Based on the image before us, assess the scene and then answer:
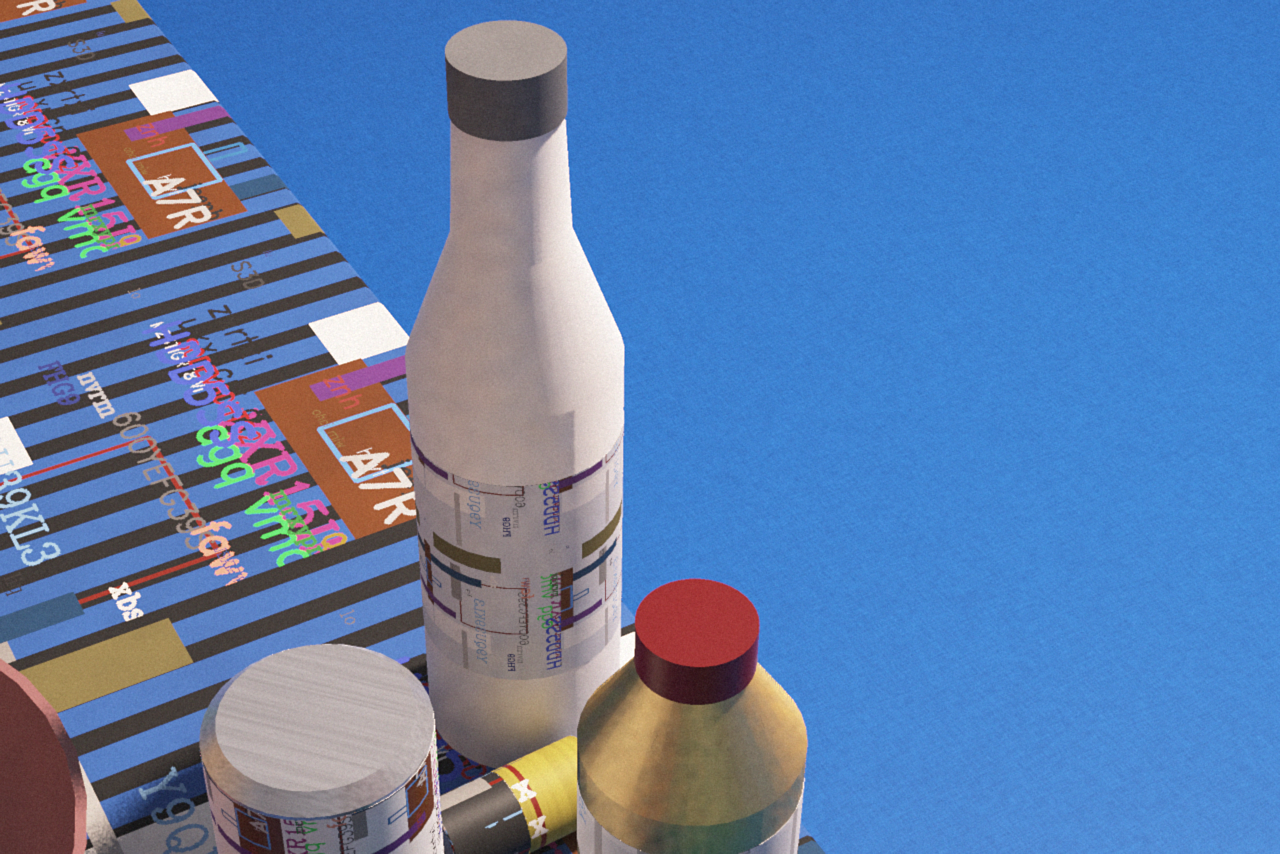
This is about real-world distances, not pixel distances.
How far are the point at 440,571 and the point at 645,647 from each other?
0.118m

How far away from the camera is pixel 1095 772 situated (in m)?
1.621

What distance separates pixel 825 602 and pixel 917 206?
24.68 inches

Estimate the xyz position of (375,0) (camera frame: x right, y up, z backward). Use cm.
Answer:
(-32.7, 52.8, -257.8)

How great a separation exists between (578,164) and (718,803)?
6.010ft

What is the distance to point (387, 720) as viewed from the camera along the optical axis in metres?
0.470

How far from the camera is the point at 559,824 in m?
0.600

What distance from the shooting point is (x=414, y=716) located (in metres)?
0.471

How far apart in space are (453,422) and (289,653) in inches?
3.63

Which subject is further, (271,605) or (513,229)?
(271,605)

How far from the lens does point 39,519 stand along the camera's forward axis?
72.0cm

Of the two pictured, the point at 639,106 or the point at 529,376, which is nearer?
the point at 529,376

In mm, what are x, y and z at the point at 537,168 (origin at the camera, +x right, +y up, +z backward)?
(-26, 64, -519)

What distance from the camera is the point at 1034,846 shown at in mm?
1564

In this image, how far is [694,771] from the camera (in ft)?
1.642

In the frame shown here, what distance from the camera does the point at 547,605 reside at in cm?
59.2

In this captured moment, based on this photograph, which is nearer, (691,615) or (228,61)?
(691,615)

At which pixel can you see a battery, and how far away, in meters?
(514, 804), 0.594 meters
